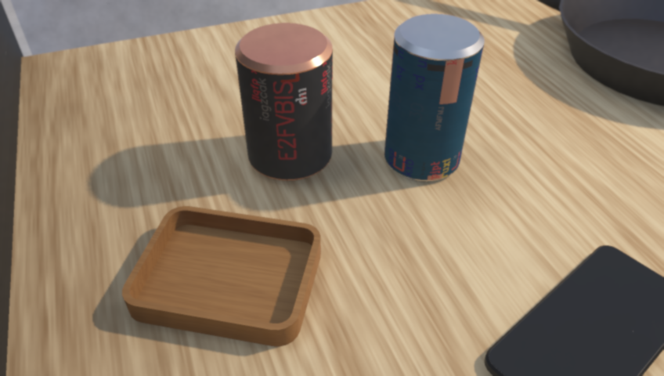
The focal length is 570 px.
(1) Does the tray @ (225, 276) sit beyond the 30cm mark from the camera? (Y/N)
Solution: Y
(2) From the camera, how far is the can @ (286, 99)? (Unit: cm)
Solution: 41.8cm
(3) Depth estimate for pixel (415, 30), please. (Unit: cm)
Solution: 41.6cm
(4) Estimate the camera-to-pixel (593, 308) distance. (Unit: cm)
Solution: 37.3cm
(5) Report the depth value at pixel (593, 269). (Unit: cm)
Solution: 39.7cm
